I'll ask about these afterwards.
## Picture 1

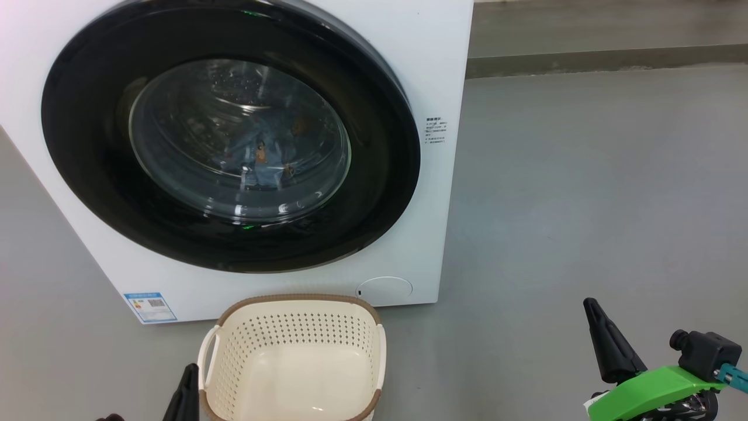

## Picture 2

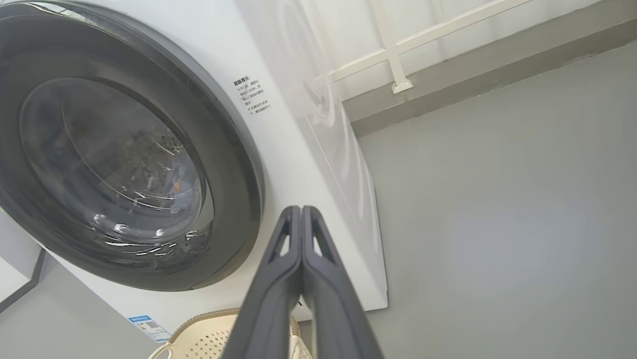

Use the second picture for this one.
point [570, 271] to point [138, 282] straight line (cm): 70.9
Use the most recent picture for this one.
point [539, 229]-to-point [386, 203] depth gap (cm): 22.3
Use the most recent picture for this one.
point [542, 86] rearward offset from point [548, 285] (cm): 44.6
